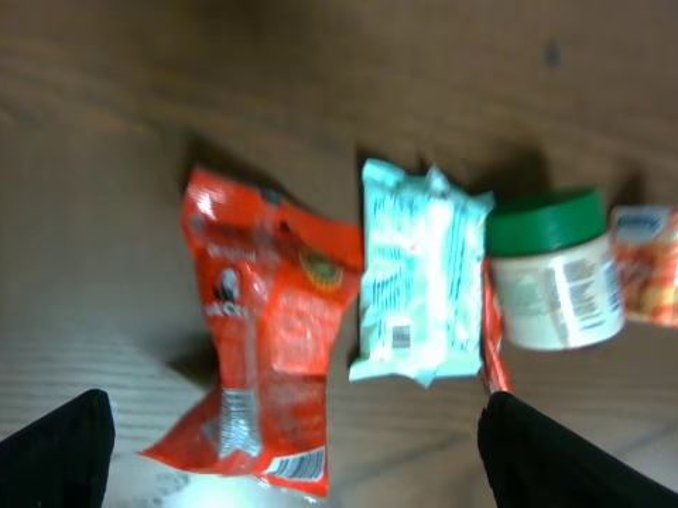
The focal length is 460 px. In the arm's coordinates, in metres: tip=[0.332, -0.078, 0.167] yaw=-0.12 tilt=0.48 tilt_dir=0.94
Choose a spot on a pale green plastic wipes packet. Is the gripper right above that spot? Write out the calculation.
Pale green plastic wipes packet: at (420, 302)
Going straight down, the gripper lands at: (223, 315)
Error right in the picture ≈ 0.115 m
Error up in the picture ≈ 0.000 m
Picture right, in the arm's axes = (cos(yaw), sin(yaw)) = (cos(-0.12), sin(-0.12)) = (0.993, -0.120)
Picture up, in the arm's axes = (-sin(yaw), cos(yaw)) = (0.120, 0.993)
Move = error right · picture right + error up · picture up = 0.115 · (0.993, -0.120) + 0.000 · (0.120, 0.993) = (0.114, -0.014) m
New position = tip + move = (0.332, -0.078) + (0.114, -0.014) = (0.446, -0.092) m
Length of the move = √(0.114² + (-0.014)²) = 0.115 m
Lined up (within 0.02 m)? 0.115 ≥ 0.02, so no
